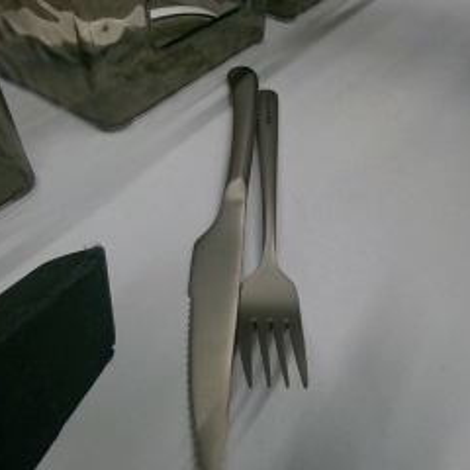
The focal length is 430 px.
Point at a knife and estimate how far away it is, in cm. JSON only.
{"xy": [218, 249], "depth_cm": 17.9}
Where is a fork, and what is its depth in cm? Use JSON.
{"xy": [269, 302], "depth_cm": 16.5}
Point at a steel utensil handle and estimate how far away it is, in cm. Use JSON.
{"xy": [241, 75], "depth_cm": 26.1}
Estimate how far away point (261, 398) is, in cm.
14.4
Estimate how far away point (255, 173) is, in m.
0.22
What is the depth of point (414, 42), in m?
0.33
